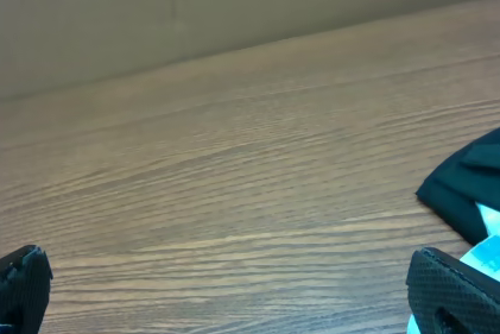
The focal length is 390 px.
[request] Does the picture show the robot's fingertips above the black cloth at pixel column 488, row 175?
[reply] No.
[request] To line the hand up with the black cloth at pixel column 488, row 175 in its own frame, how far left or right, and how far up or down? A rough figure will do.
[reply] Right by 19 centimetres / down by 8 centimetres.
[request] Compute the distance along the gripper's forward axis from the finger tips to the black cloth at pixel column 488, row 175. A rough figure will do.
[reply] 17 centimetres.
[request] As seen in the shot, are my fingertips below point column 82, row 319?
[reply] No.
